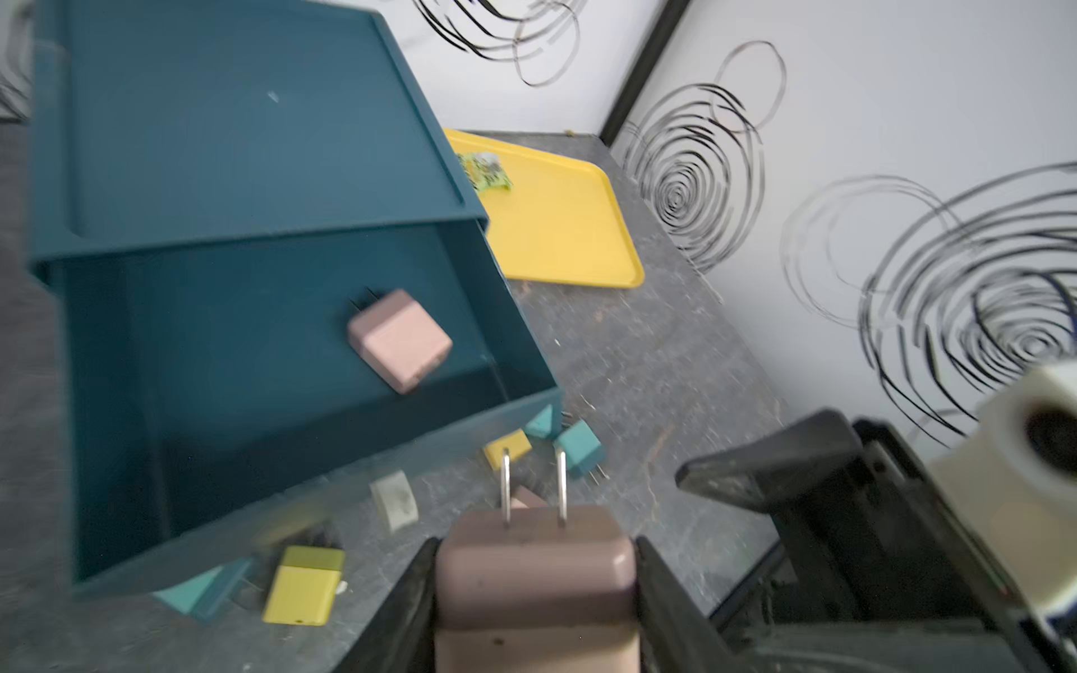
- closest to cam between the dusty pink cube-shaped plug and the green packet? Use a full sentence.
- In this photo, of the dusty pink cube-shaped plug and the green packet, the one closer to the camera is the dusty pink cube-shaped plug.
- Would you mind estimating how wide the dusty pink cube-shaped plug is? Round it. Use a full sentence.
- Measured across, the dusty pink cube-shaped plug comes to 2 inches.
